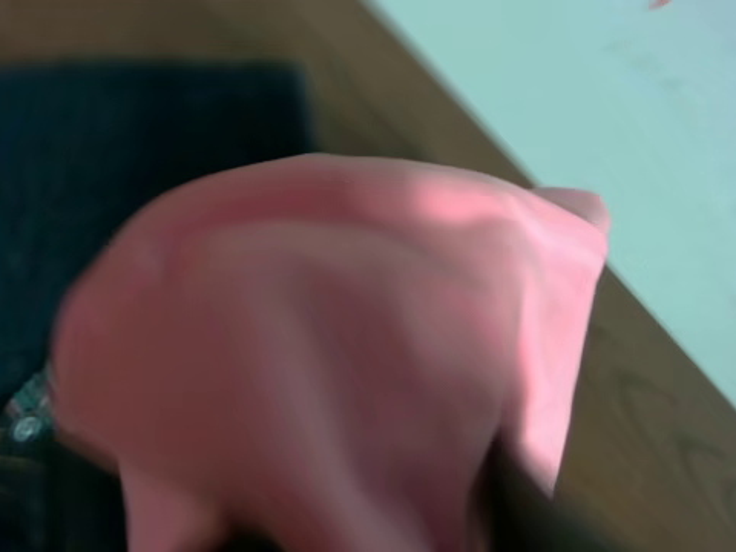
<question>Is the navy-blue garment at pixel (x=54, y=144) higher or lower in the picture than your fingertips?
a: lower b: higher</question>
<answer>b: higher</answer>
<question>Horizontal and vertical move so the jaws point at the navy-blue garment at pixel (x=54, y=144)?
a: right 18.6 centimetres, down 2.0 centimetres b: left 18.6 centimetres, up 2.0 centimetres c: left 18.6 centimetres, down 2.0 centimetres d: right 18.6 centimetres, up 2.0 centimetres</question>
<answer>b: left 18.6 centimetres, up 2.0 centimetres</answer>
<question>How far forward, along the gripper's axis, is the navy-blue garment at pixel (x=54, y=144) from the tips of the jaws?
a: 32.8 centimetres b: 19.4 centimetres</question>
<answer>b: 19.4 centimetres</answer>
